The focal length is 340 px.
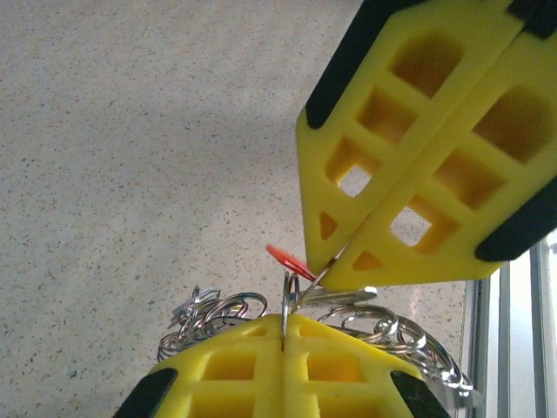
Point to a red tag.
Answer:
(288, 259)

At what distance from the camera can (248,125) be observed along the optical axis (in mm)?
390

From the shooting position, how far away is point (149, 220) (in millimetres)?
318

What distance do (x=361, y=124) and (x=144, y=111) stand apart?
1.226 ft

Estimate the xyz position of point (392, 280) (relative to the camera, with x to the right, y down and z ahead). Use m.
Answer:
(0.024, 0.015, 0.072)

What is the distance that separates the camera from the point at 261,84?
42.9 centimetres

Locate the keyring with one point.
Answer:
[286, 296]

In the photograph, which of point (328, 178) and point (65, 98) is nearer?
point (328, 178)

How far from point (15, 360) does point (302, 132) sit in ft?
0.976

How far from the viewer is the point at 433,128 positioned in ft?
0.200

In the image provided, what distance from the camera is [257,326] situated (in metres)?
0.082

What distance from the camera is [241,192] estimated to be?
0.344 meters

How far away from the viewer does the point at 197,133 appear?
377 millimetres

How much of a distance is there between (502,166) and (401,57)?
0.027 meters

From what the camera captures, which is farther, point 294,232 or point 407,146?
point 294,232

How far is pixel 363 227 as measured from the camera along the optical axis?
0.236 feet

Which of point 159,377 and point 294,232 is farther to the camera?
point 294,232

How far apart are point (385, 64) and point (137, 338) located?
27.4 centimetres

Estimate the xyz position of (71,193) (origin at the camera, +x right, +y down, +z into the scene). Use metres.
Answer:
(-0.200, -0.014, 0.325)
